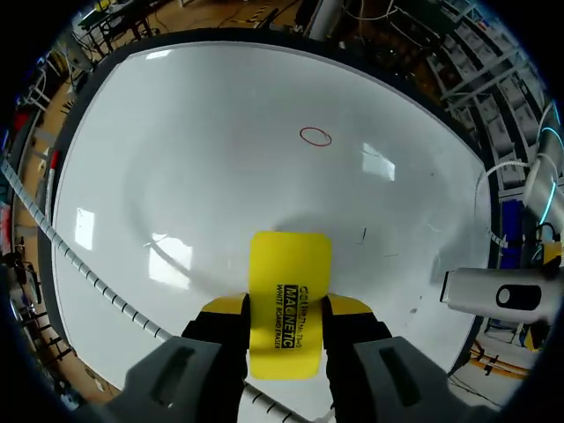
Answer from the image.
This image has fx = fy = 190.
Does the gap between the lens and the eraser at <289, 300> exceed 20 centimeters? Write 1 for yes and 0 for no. 0
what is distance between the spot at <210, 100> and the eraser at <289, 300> roughly 20.6 centimeters
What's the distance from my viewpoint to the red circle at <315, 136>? roughly 17.9 centimeters
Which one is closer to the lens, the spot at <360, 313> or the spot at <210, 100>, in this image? the spot at <360, 313>
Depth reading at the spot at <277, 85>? roughly 17.9 centimeters
